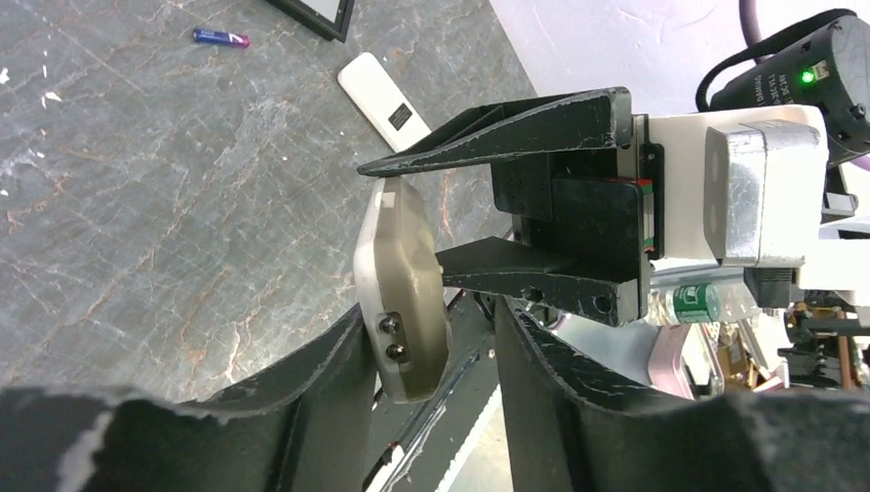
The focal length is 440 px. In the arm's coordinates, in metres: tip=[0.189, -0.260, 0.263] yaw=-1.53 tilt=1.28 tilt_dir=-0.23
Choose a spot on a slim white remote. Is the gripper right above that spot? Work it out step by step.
Slim white remote: pixel (366, 82)
Going straight down, the gripper lands at: (214, 345)
Error right in the picture ≈ 0.107 m
Error up in the picture ≈ 0.272 m
Picture right, in the arm's axes = (cos(yaw), sin(yaw)) = (cos(-1.53), sin(-1.53)) = (0.041, -0.999)
Picture up, in the arm's axes = (-sin(yaw), cos(yaw)) = (0.999, 0.041)
Move = error right × picture right + error up × picture up = 0.107 × (0.041, -0.999) + 0.272 × (0.999, 0.041) = (0.276, -0.096) m
Goal = tip + move = (0.189, -0.260) + (0.276, -0.096) = (0.465, -0.356) m
Length of the move = √(0.276² + (-0.096)²) = 0.292 m
Lined up (within 0.02 m)? 0.292 ≥ 0.02, so no
